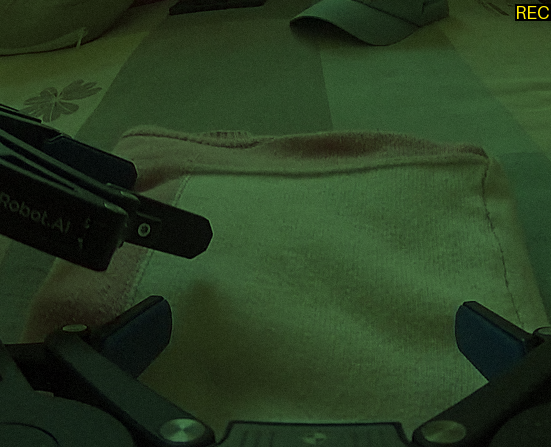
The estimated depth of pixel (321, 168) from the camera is 26.7 cm.
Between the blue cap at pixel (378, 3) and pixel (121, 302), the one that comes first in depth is pixel (121, 302).
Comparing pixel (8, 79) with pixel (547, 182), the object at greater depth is pixel (8, 79).
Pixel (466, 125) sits 35.0 cm from the camera.
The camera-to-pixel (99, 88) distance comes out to 45.7 cm.
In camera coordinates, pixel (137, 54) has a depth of 52.2 cm.
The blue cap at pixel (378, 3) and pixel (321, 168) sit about 34.8 cm from each other.
